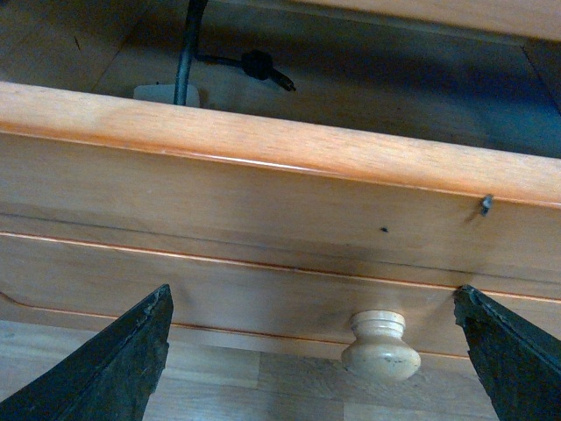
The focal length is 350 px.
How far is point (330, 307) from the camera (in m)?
0.110
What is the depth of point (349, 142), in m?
0.070
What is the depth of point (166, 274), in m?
0.104
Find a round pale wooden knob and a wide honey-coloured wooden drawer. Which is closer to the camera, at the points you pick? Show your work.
Round pale wooden knob: pixel (381, 345), depth ≈ 9.8 cm
Wide honey-coloured wooden drawer: pixel (264, 175), depth ≈ 6.6 cm
Compare the depths: 6.6 < 9.8
Answer: wide honey-coloured wooden drawer
